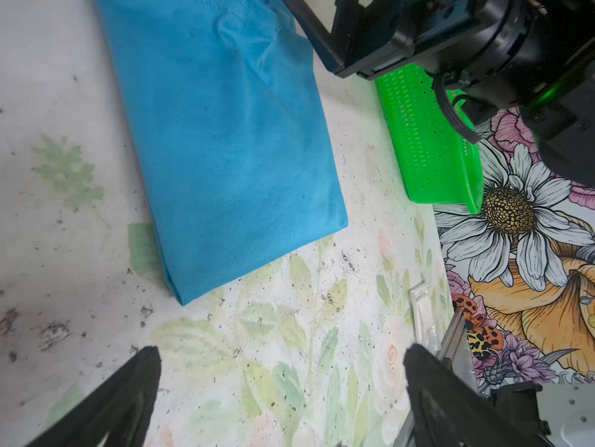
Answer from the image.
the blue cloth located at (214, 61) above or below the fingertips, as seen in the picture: Above.
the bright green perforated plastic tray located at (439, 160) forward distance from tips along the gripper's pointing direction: 330 mm.
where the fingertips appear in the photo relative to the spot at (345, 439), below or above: Above.
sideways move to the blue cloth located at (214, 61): Left 44 mm.
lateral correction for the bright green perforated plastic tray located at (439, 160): Right 242 mm.
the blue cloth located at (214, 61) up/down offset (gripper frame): Up 98 mm.
